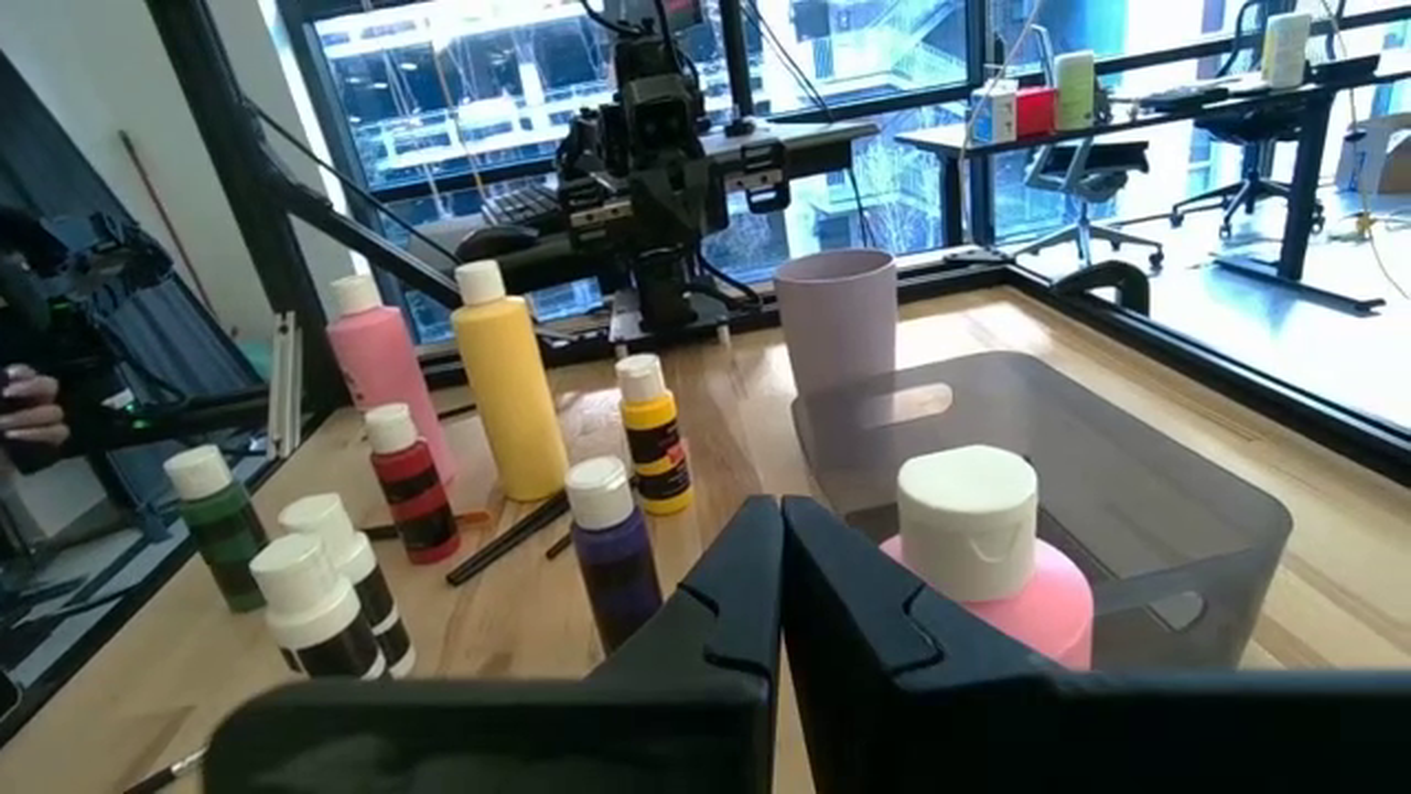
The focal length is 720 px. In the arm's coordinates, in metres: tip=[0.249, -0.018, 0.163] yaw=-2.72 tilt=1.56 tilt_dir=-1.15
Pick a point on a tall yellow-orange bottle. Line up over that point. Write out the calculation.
Tall yellow-orange bottle: pixel (492, 323)
Where the gripper would land: below the picture
Gap right in the picture ~ -0.164 m
Gap up in the picture ~ 0.342 m
Picture right, in the arm's axes = (cos(yaw), sin(yaw)) = (cos(-2.72), sin(-2.72)) = (-0.912, -0.409)
Picture up, in the arm's axes = (-sin(yaw), cos(yaw)) = (0.409, -0.912)
Move = gap right * picture right + gap up * picture up = -0.164 * (-0.912, -0.409) + 0.342 * (0.409, -0.912) = (0.289, -0.245) m
Target = tip + move = (0.249, -0.018) + (0.289, -0.245) = (0.538, -0.263) m
Distance to move = sqrt(0.289**2 + (-0.245)**2) = 0.379 m
Lined up before moving (within 0.02 m)? 0.379 >= 0.02, so no
